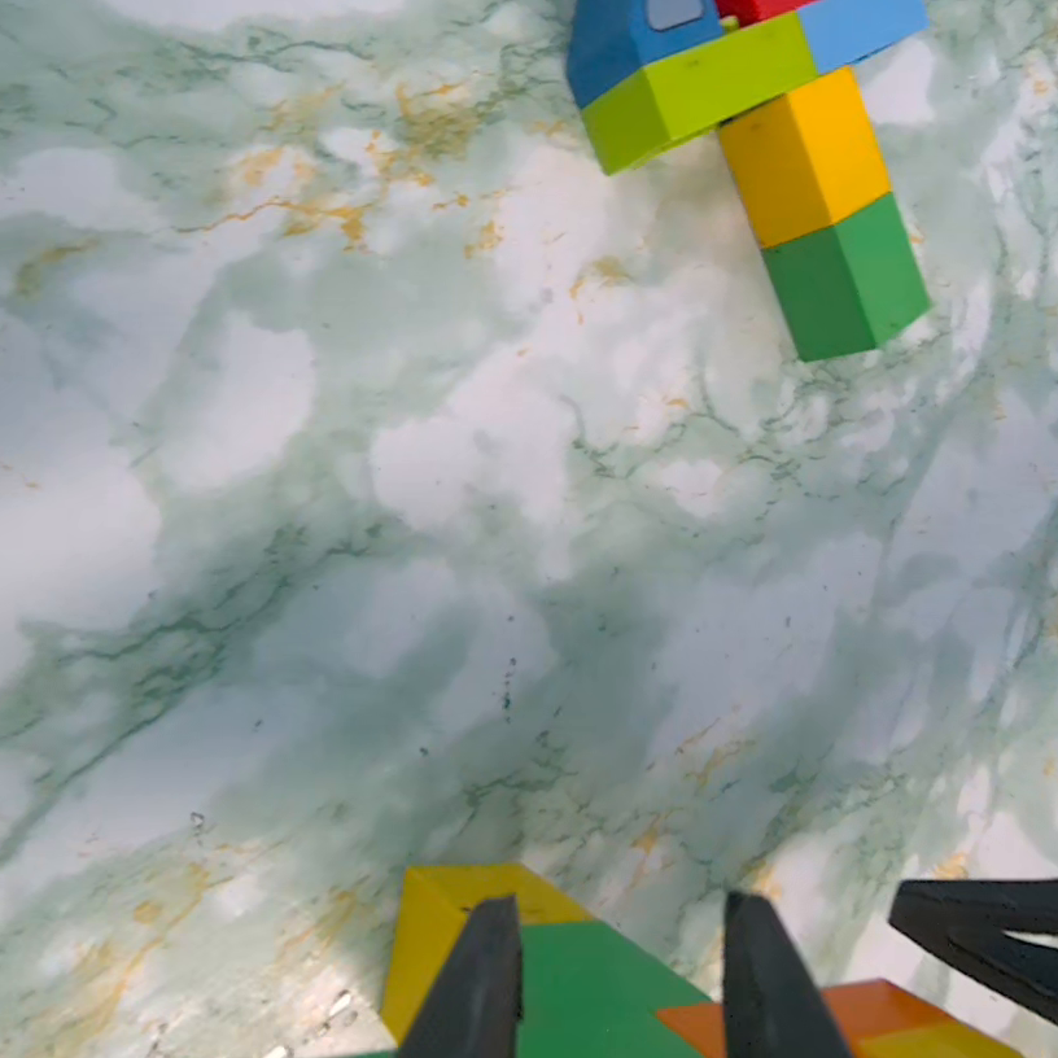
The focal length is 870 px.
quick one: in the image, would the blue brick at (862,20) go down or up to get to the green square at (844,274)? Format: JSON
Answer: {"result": "down"}
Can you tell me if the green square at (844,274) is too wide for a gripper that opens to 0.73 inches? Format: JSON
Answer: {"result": true}
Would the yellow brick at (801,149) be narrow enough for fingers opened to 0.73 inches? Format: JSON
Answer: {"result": false}
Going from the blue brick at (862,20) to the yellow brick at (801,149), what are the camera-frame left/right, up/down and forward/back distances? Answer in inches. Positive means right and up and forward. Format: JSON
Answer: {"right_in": -0.9, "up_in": -1.7, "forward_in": -0.6}
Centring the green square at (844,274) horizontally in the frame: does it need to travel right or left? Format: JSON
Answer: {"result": "left"}
